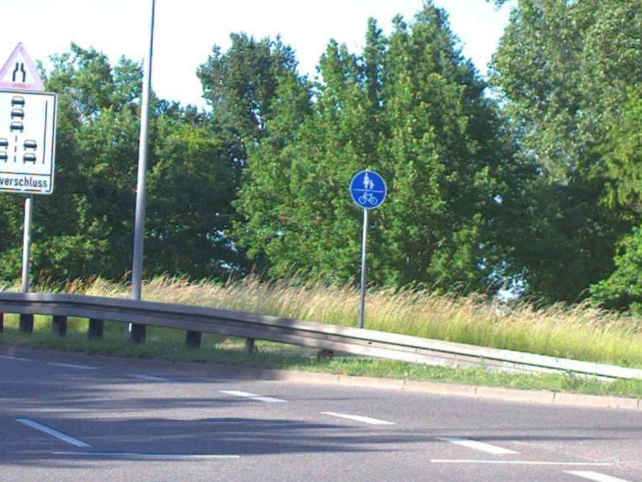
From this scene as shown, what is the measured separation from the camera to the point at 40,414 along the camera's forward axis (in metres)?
24.5

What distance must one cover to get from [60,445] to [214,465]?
1911 mm

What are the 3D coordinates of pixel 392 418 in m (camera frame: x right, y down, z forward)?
(0.69, 1.72, 24.86)

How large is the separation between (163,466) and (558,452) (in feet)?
13.9

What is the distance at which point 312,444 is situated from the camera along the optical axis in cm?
2184

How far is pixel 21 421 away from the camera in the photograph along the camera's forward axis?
23.3 m

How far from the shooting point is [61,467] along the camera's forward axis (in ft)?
61.6

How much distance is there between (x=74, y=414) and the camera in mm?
24580

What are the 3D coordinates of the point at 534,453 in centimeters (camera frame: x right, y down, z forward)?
(179, 177, 2156)

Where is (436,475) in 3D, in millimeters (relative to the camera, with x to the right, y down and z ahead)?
(874, 1763, 19339)

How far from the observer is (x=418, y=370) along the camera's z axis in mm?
29856

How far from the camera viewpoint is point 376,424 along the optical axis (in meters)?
24.3

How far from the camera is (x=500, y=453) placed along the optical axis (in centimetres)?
2155

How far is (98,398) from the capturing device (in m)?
26.8
